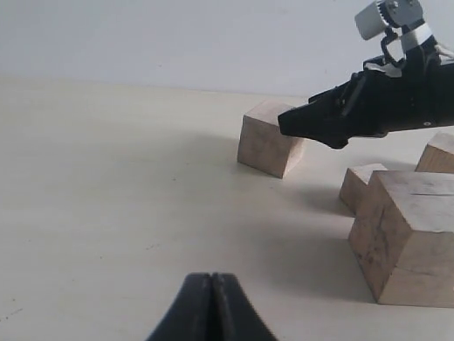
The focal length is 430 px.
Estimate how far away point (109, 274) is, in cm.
34.7
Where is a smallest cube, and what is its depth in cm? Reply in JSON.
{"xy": [356, 178], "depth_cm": 42.2}
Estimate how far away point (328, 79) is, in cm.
68.5
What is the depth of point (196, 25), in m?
0.629
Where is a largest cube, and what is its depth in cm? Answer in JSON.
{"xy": [420, 238], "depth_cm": 29.1}
